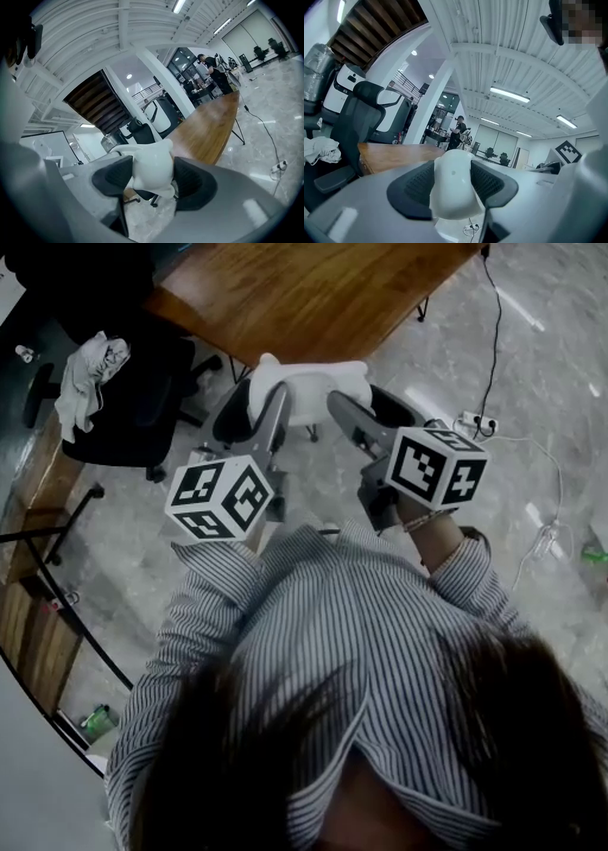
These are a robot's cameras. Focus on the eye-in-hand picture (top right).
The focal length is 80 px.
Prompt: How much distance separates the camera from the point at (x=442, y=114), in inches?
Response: 286.9 in

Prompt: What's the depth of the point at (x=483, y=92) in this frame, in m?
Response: 2.986 m

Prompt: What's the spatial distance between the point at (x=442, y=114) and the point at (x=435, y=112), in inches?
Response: 27.9 in

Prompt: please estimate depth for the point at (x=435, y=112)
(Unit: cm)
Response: 742.9 cm

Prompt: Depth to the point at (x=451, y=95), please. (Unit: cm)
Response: 740.6 cm

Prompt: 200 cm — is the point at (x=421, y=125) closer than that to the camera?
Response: yep

